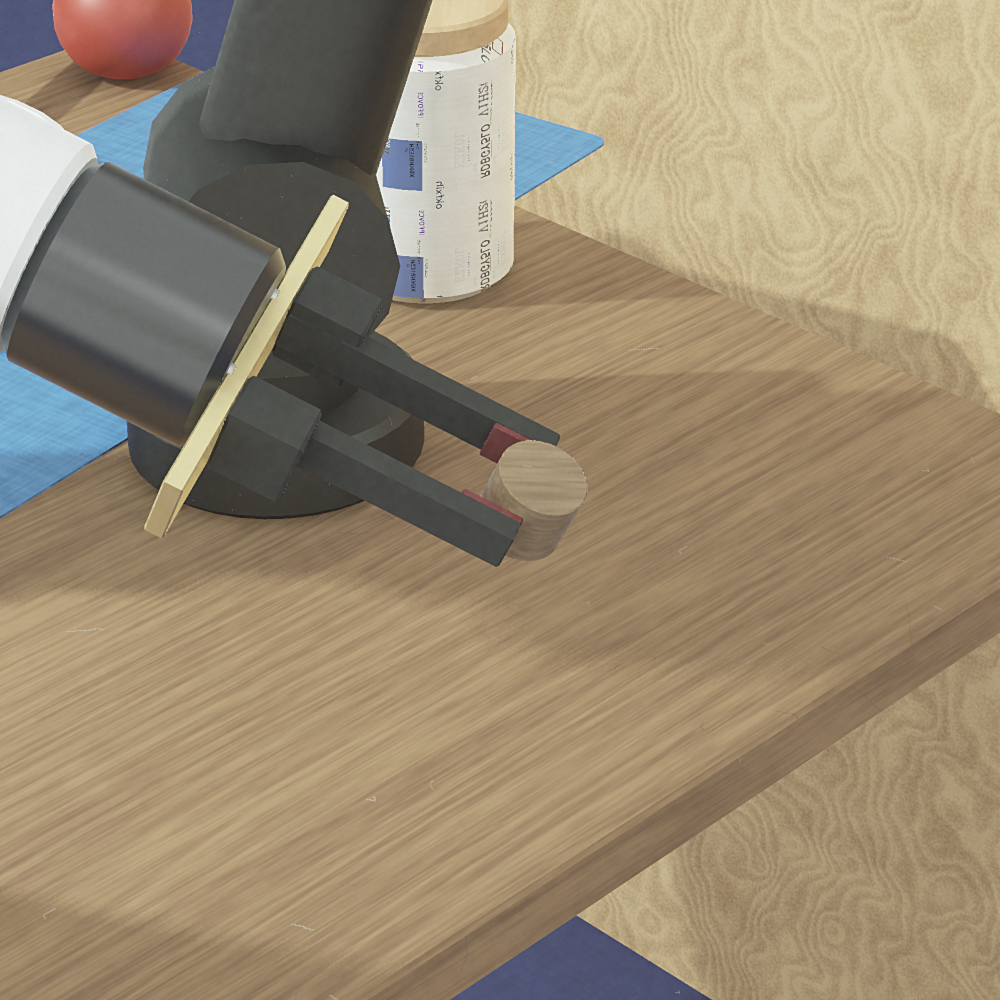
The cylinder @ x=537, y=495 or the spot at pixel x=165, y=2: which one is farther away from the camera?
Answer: the spot at pixel x=165, y=2
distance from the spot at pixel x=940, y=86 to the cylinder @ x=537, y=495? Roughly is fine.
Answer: 0.9 m
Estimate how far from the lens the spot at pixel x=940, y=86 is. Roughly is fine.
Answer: 1.7 m
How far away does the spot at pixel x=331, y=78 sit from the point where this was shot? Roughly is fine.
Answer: 1.2 m
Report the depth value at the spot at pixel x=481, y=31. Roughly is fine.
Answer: 1.4 m
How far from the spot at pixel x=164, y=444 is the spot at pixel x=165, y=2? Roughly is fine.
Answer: 0.5 m
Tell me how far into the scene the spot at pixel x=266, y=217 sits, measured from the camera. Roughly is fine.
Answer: 1.2 m
